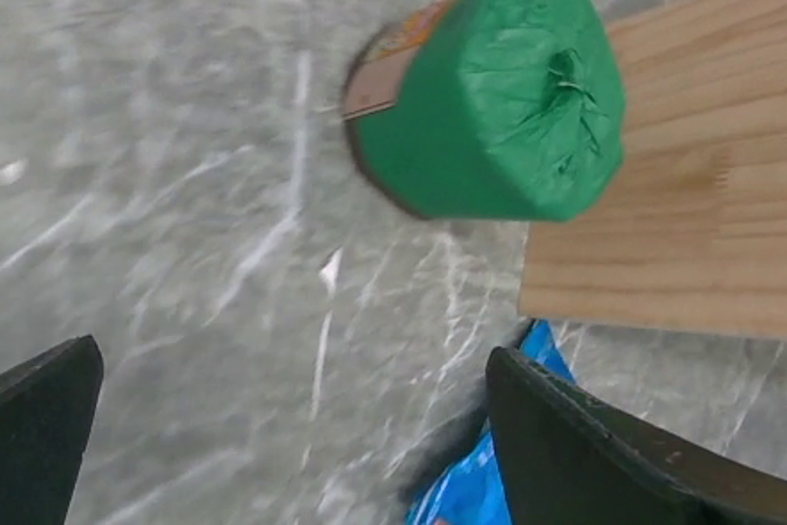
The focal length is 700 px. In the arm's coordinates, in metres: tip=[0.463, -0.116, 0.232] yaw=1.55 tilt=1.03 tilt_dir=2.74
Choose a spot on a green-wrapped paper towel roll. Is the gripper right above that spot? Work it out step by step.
Green-wrapped paper towel roll: pixel (484, 106)
Spot straight below the gripper: (71, 327)
Gap right in the image ≈ 0.150 m
Gap up in the image ≈ 0.102 m
Image right, in the arm's axes = (cos(yaw), sin(yaw)) = (cos(1.55), sin(1.55)) = (0.021, 1.000)
Image up, in the arm's axes = (-sin(yaw), cos(yaw)) = (-1.000, 0.021)
Move = gap right × image right + gap up × image up = 0.150 × (0.021, 1.000) + 0.102 × (-1.000, 0.021) = (-0.099, 0.152) m
Goal = tip + move = (0.463, -0.116) + (-0.099, 0.152) = (0.364, 0.036) m
Length of the move = √((-0.099)² + 0.152²) = 0.181 m
Lined up (within 0.02 m)? 0.181 ≥ 0.02, so no
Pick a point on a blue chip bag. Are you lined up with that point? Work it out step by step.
Blue chip bag: pixel (459, 520)
Spot straight below the gripper: (71, 327)
Gap right in the image ≈ 0.217 m
Gap up in the image ≈ -0.114 m
Image right, in the arm's axes = (cos(yaw), sin(yaw)) = (cos(1.55), sin(1.55)) = (0.021, 1.000)
Image up, in the arm's axes = (-sin(yaw), cos(yaw)) = (-1.000, 0.021)
Move = gap right × image right + gap up × image up = 0.217 × (0.021, 1.000) + (-0.114) × (-1.000, 0.021) = (0.119, 0.215) m
Goal = tip + move = (0.463, -0.116) + (0.119, 0.215) = (0.582, 0.099) m
Length of the move = √(0.119² + 0.215²) = 0.246 m
Lined up (within 0.02 m)? 0.246 ≥ 0.02, so no
